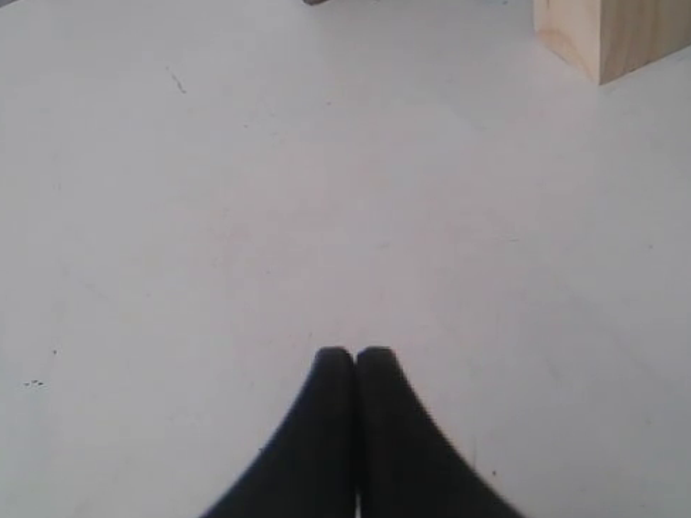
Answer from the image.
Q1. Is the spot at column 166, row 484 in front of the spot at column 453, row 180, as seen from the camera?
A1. Yes

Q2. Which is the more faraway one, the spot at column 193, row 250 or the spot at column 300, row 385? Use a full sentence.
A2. Of the pair the spot at column 193, row 250 and the spot at column 300, row 385, the one farther out is the spot at column 193, row 250.

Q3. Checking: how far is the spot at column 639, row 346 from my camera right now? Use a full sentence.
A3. From the viewpoint of this photo, the spot at column 639, row 346 is 258 millimeters away.

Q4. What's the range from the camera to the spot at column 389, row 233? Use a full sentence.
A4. Relative to the camera, the spot at column 389, row 233 sits at a depth of 323 millimeters.

